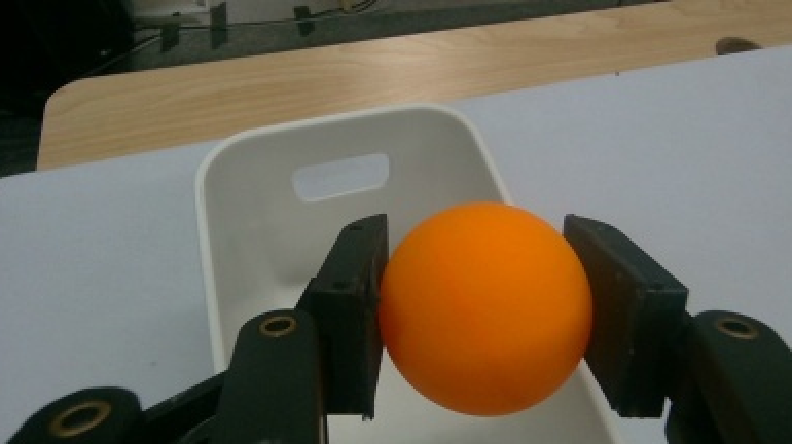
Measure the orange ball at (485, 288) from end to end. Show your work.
True size ≈ 4.2 cm
Opposite edges: (485, 202), (485, 414)
Size in pixels = 414 − 202 = 212 px
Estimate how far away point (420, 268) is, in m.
0.09
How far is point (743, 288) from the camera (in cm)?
25.1
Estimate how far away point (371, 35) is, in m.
1.44
